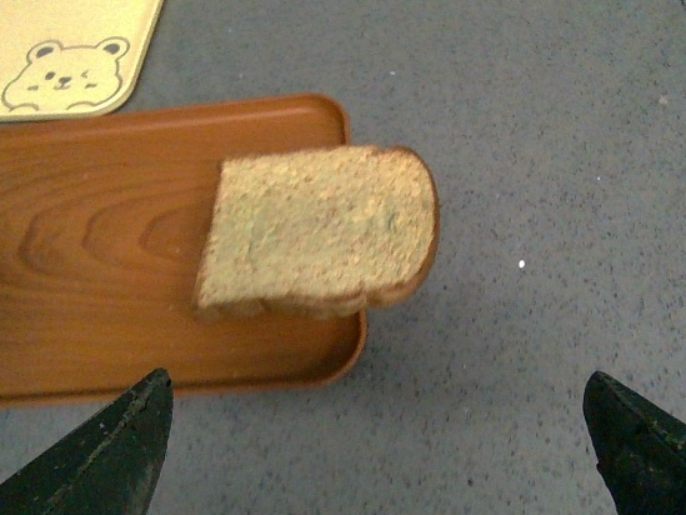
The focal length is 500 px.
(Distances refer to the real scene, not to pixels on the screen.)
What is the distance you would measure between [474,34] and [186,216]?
0.914ft

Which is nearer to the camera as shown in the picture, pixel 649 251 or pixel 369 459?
pixel 369 459

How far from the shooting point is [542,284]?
300 mm

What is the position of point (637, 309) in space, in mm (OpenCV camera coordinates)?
(171, 30, 287)

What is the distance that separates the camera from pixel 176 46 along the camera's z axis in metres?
0.44

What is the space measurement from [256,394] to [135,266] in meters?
0.12

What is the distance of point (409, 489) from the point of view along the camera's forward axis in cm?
24.7

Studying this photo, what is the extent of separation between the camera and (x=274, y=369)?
0.929ft

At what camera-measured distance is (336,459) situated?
10.11 inches

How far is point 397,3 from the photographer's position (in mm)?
448

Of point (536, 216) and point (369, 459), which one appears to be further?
point (536, 216)

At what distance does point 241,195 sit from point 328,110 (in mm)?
105

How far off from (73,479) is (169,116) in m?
0.36

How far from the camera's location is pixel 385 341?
0.948 ft

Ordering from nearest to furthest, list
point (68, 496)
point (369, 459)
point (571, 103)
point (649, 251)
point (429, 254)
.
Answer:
1. point (68, 496)
2. point (369, 459)
3. point (429, 254)
4. point (649, 251)
5. point (571, 103)

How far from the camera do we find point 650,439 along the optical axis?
80 mm

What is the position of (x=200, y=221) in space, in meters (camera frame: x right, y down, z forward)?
(-0.097, -0.024, 0.340)

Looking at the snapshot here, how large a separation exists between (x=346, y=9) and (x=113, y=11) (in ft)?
0.74

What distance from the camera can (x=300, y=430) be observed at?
10.45 inches

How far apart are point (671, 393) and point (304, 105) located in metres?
0.30

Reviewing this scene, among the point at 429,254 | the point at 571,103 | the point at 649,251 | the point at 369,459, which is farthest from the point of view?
the point at 571,103

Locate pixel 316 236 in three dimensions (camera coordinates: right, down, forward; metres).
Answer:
(-0.015, -0.012, 0.293)

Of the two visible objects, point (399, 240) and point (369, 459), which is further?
point (399, 240)
